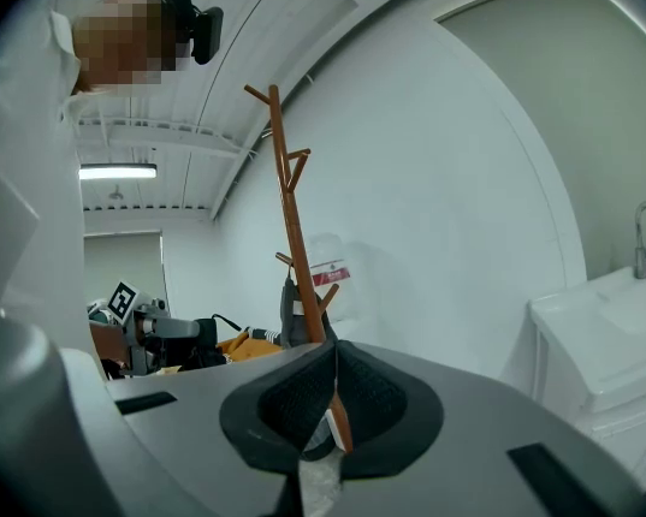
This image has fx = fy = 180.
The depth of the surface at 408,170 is 755 mm.
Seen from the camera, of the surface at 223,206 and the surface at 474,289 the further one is the surface at 223,206.
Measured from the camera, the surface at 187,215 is 3079 mm away.
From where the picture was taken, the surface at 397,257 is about 847 mm away.
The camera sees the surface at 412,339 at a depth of 816 mm.
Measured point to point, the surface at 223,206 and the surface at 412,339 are 3546 mm apart.
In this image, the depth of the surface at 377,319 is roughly 950 mm.
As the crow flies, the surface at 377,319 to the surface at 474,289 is 518 mm.
